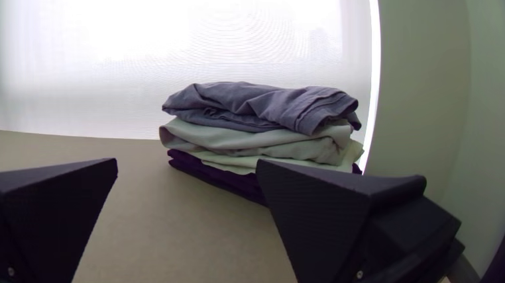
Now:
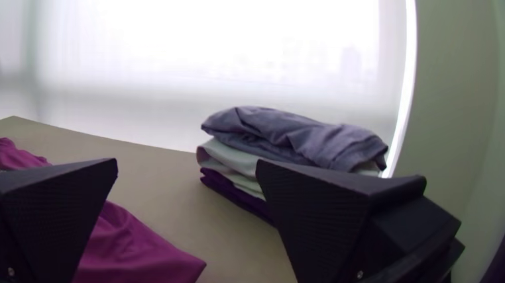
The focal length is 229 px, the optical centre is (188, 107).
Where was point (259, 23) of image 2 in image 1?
[214, 3]
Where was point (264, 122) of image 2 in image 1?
[224, 93]
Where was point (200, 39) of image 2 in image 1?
[156, 26]
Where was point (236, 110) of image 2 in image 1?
[195, 85]
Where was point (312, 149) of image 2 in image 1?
[275, 111]
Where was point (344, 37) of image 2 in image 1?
[302, 8]
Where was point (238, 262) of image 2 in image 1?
[215, 239]
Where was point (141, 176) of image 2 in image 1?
hidden
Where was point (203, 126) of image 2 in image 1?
[164, 107]
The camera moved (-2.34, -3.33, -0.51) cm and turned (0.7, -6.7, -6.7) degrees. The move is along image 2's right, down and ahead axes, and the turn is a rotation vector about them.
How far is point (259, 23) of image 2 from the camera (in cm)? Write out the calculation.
Match in image 1: (214, 3)
Lens distortion: too large to triangulate
Estimated depth ≈ 56.1 cm
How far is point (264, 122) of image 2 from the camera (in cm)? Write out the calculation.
Match in image 1: (224, 93)
Lens distortion: small
Corrected for the turn = (224, 93) rotated by (-0.7, 6.7, 6.7) degrees = (253, 101)
Shift in y = 101 - 122 = -21 px
Pixels from centre = 101 - 107 = -6 px
Depth = (focal length × move down - pixels from centre × move ahead) / shift = (229 × (-3.33) - (-6) × (-0.51)) / (-21) = (-762.57 - 3.06) / (-21) = -765.63 / (-21) = 36.5 cm
